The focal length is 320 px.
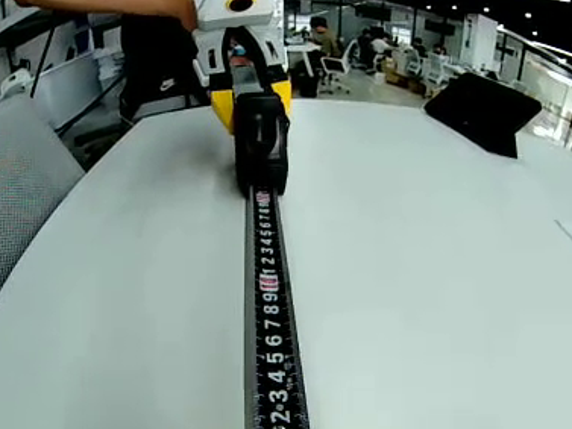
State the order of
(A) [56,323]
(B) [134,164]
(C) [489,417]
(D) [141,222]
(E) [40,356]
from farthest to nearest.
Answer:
1. (B) [134,164]
2. (D) [141,222]
3. (A) [56,323]
4. (E) [40,356]
5. (C) [489,417]

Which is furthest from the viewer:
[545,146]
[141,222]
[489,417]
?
[545,146]

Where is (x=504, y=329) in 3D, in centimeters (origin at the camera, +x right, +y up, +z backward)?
(13.6, -6.2, -15.5)

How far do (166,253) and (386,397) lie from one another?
174 mm

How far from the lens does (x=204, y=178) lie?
0.340 meters

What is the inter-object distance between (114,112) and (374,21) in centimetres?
577.6

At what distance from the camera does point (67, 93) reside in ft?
3.380

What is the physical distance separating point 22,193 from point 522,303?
50.3 centimetres

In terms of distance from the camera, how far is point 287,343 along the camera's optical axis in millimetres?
145

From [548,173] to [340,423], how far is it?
57.3 cm

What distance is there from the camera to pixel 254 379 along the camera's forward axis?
127 mm

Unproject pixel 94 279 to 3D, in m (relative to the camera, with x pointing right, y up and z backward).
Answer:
(-0.136, -0.039, -0.197)

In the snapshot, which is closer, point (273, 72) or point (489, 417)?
point (489, 417)

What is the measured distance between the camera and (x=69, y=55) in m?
1.008

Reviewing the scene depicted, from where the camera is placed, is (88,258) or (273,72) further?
(273,72)

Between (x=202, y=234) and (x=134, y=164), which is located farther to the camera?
(x=134, y=164)

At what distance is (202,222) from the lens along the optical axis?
260 millimetres

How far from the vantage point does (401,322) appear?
16.3 centimetres

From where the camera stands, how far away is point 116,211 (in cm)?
28.9

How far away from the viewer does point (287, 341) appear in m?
0.146

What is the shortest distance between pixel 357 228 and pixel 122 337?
184 mm

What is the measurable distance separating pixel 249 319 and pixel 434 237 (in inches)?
6.39

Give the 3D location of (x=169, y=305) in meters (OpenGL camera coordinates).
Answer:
(-0.070, -0.051, -0.176)
